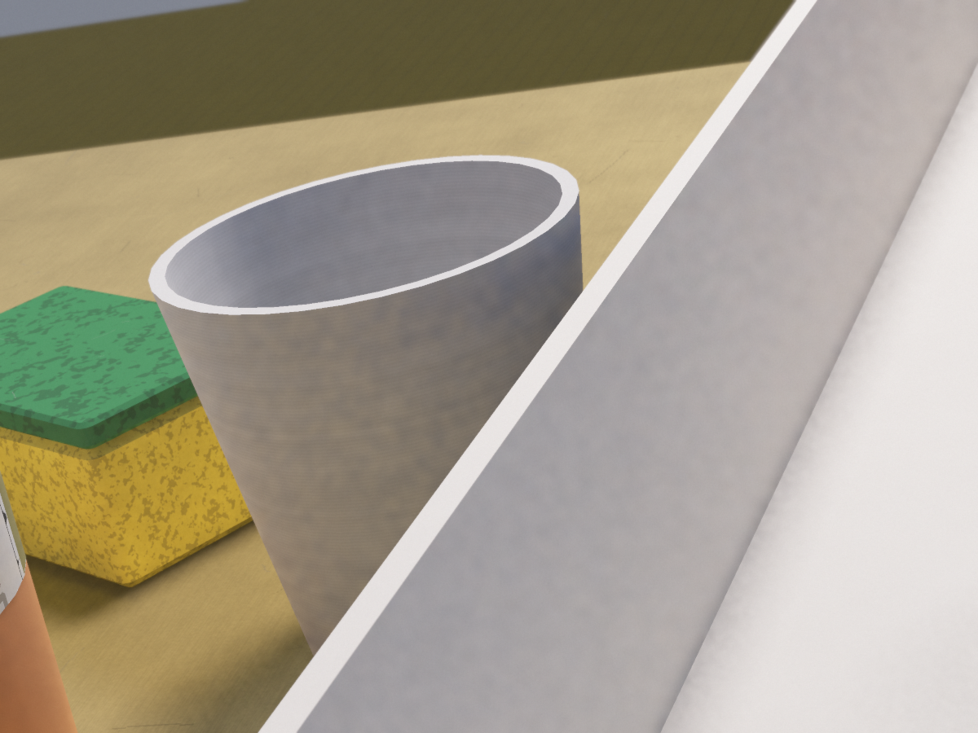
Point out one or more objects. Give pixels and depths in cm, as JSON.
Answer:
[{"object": "sponge", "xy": [107, 438], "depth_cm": 51.9}]

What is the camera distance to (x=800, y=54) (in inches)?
21.53

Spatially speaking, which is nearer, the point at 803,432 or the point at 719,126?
the point at 719,126

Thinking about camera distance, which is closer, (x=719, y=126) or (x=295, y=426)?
(x=295, y=426)

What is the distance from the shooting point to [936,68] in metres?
0.690

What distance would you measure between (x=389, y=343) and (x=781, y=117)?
13.6cm

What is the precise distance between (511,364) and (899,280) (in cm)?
18.5

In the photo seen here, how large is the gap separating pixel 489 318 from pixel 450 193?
0.212 feet

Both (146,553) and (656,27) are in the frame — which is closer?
(146,553)

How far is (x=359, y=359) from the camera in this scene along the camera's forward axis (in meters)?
0.427

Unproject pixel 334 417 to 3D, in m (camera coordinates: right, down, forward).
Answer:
(-0.026, 0.009, 0.434)

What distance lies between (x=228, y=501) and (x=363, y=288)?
0.230ft

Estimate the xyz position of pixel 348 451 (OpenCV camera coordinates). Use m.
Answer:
(-0.024, 0.015, 0.437)

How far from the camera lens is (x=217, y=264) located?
48.0 centimetres

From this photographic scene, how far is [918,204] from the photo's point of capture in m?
0.644

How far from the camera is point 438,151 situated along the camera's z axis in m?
0.792

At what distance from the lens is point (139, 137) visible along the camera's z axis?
4635mm

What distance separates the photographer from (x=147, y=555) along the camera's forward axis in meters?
0.529
